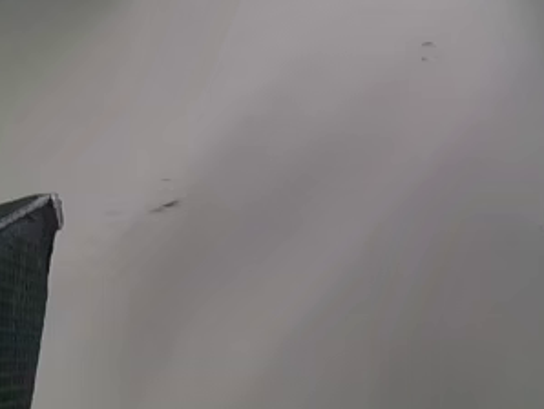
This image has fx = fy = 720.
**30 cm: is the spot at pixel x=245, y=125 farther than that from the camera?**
No.

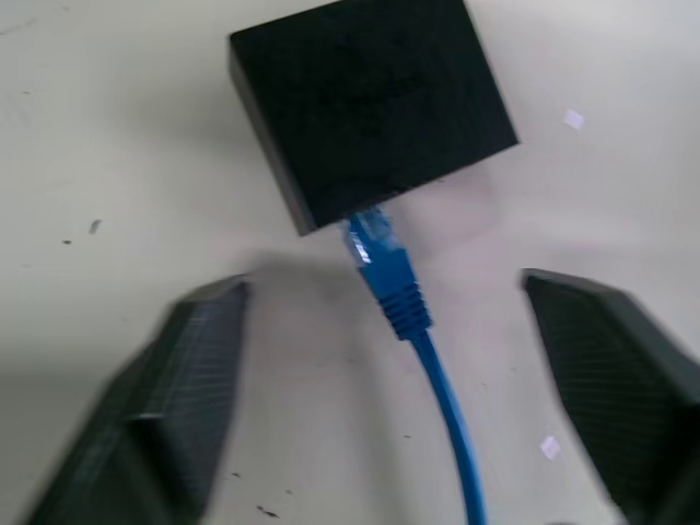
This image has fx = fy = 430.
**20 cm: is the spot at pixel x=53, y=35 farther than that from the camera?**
No.

